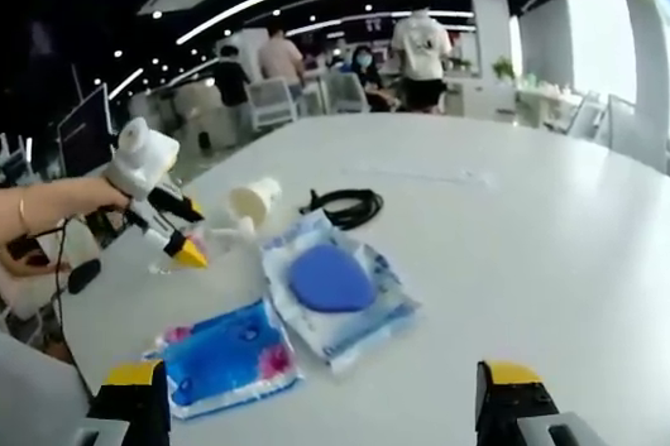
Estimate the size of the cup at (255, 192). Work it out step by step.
True size ≈ 7.9 cm
Opposite edges: (239, 217), (267, 176)
Apparent size = √((267 − 239)² + (217 − 176)²) = 50 px
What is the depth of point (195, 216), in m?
0.36
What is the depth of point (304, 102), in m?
3.00
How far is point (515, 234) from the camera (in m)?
0.29
